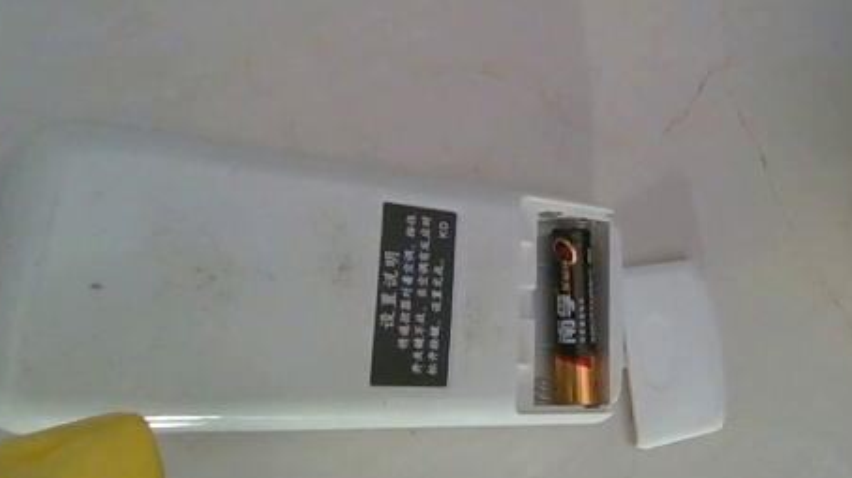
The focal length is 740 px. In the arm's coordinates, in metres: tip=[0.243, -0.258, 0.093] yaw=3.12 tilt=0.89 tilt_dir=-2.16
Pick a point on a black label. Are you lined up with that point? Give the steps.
Black label: at (413, 297)
Where the gripper would land if lowered straight down: (356, 424)
Gap right in the picture ≈ 0.010 m
Gap up in the picture ≈ 0.025 m
Picture right, in the arm's axes = (cos(yaw), sin(yaw)) = (cos(3.12), sin(3.12)) = (-1.000, 0.022)
Picture up, in the arm's axes = (-sin(yaw), cos(yaw)) = (-0.022, -1.000)
Move = gap right × picture right + gap up × picture up = 0.010 × (-1.000, 0.022) + 0.025 × (-0.022, -1.000) = (-0.011, -0.025) m
New position = tip + move = (0.243, -0.258) + (-0.011, -0.025) = (0.232, -0.283) m
Length of the move = √((-0.011)² + (-0.025)²) = 0.027 m
Lined up (within 0.02 m)? 0.027 ≥ 0.02, so no
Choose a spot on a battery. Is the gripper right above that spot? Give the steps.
Battery: at (577, 383)
Where the gripper would land if lowered straight down: (356, 424)
Gap right in the picture ≈ 0.055 m
Gap up in the picture ≈ 0.007 m
Picture right, in the arm's axes = (cos(yaw), sin(yaw)) = (cos(3.12), sin(3.12)) = (-1.000, 0.022)
Picture up, in the arm's axes = (-sin(yaw), cos(yaw)) = (-0.022, -1.000)
Move = gap right × picture right + gap up × picture up = 0.055 × (-1.000, 0.022) + 0.007 × (-0.022, -1.000) = (-0.055, -0.006) m
New position = tip + move = (0.243, -0.258) + (-0.055, -0.006) = (0.188, -0.264) m
Length of the move = √((-0.055)² + (-0.006)²) = 0.055 m
Lined up (within 0.02 m)? 0.055 ≥ 0.02, so no
